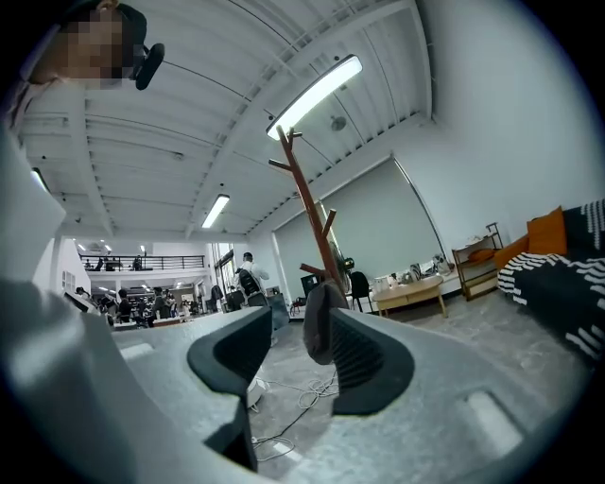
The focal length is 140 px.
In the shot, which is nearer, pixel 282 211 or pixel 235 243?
pixel 282 211

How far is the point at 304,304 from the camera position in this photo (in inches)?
122.27

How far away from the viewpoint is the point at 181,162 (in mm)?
1538

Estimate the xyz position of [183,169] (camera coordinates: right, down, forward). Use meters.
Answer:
(-1.751, -1.069, 1.663)

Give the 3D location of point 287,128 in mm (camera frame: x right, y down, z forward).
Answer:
(-136, -1205, 1293)

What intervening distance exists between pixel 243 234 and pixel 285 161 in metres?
3.08

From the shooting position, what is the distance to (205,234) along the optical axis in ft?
11.92

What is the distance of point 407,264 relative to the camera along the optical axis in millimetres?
2087

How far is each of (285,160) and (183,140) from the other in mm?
1520

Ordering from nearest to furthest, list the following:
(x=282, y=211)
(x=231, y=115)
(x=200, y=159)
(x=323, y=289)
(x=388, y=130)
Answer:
(x=323, y=289), (x=231, y=115), (x=200, y=159), (x=388, y=130), (x=282, y=211)

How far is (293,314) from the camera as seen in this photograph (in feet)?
10.86

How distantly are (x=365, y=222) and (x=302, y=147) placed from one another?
1.74m

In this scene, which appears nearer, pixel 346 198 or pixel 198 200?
pixel 198 200

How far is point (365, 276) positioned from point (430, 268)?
114.9 cm

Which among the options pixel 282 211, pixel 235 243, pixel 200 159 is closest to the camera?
pixel 200 159

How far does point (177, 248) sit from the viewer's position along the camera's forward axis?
4767mm

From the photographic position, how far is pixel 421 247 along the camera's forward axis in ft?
6.41

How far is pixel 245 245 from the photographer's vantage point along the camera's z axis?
4.63m

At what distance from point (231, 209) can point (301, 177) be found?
3095mm

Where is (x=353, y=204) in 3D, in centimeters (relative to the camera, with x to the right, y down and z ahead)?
(104.9, -72.4, 272.0)

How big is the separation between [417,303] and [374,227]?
1.50m

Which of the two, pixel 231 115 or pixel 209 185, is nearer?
pixel 231 115

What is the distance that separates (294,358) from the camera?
1.58 meters
